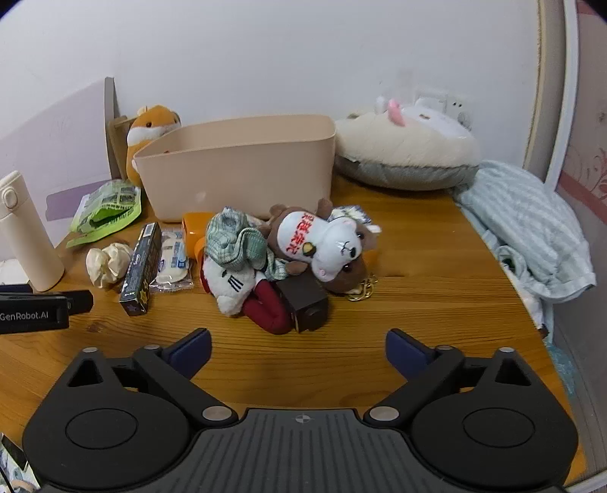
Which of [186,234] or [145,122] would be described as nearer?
[186,234]

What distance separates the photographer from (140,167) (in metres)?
0.339

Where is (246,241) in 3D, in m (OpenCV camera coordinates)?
(-0.050, -0.020, 0.243)

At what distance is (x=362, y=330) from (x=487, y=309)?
0.483ft

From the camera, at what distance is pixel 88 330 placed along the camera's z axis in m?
0.248

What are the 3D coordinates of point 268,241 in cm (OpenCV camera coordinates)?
(-3.3, -2.2, 26.7)

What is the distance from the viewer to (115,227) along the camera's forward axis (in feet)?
1.350

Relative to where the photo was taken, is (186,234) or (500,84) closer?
(186,234)

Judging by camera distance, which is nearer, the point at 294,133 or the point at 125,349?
the point at 125,349

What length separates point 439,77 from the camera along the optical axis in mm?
530

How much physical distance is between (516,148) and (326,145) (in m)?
0.704

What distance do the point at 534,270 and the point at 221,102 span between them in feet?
2.511

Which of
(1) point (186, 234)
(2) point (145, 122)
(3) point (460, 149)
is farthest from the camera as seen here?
(2) point (145, 122)

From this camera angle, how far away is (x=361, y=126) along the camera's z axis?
1.386 ft

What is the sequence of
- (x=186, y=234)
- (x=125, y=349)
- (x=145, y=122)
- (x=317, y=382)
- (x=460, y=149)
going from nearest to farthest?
(x=317, y=382) → (x=125, y=349) → (x=186, y=234) → (x=460, y=149) → (x=145, y=122)

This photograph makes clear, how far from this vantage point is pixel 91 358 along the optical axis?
0.226 ft

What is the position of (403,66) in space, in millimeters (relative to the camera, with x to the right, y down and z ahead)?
(239, -476, 527)

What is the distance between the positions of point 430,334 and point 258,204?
0.269 metres

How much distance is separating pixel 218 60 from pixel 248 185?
45.0 centimetres

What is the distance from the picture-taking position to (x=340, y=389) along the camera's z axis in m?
0.207

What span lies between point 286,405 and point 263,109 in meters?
0.650

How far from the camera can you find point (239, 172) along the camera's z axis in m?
0.341

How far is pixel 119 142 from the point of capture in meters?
0.583
